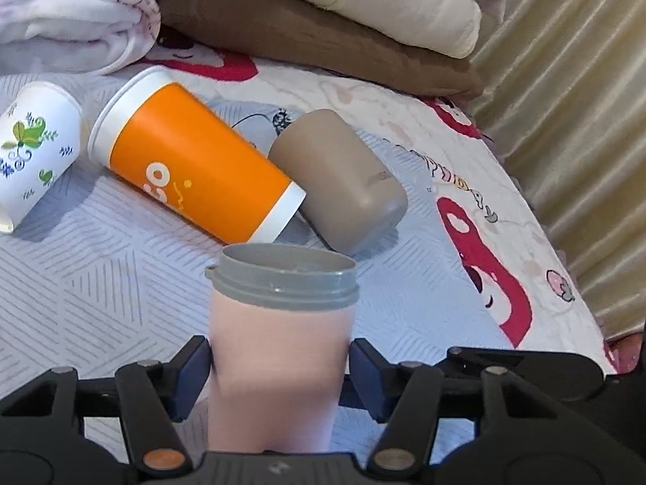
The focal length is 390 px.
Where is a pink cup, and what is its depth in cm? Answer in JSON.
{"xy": [282, 303], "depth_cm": 12.6}
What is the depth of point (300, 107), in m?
0.478
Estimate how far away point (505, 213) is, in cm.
59.3
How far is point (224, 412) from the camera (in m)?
0.142
